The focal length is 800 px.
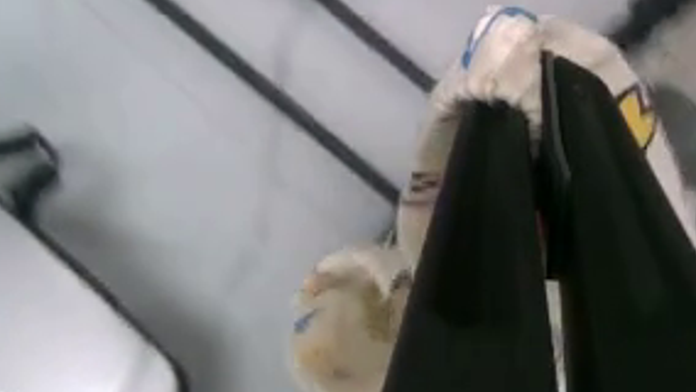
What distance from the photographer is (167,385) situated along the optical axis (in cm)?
61.1

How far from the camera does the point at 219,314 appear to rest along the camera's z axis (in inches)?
34.80

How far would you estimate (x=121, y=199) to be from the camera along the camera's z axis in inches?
34.97

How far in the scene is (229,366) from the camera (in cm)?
87.5

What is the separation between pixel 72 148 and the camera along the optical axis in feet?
2.914

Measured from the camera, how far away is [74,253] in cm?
86.6

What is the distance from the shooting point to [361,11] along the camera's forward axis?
1.005 m

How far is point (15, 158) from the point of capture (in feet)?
2.763

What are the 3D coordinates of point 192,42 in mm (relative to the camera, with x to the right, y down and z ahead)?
(-177, -179, 942)

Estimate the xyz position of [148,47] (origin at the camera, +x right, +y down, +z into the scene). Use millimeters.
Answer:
(-223, -171, 930)

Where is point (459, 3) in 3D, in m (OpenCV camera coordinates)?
(0.150, -0.259, 1.041)

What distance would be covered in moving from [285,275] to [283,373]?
0.103 metres

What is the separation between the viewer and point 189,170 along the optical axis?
0.910 m
